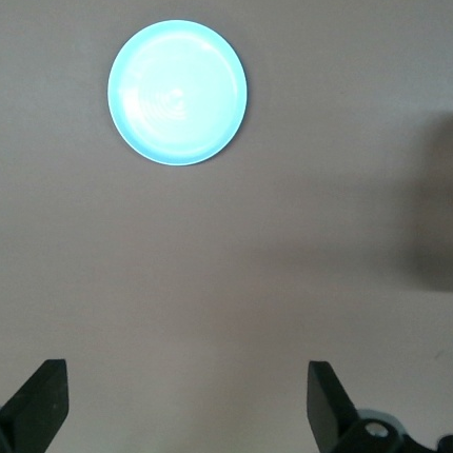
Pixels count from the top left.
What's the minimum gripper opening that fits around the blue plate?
18.5 cm

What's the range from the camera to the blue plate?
54.7 cm

